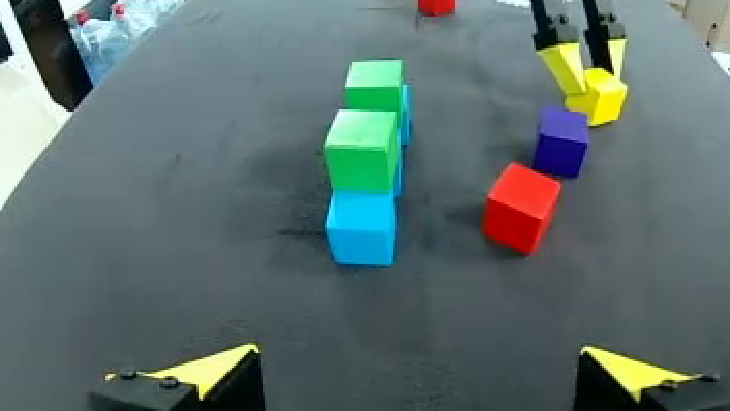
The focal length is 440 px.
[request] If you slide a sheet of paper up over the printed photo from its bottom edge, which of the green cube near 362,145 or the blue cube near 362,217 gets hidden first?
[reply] the blue cube
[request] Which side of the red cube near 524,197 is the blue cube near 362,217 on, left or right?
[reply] left
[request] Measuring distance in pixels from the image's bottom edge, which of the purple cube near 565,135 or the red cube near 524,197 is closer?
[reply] the red cube
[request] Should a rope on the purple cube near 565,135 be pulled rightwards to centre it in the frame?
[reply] no
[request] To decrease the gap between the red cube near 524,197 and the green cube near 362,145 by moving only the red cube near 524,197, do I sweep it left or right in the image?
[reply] left
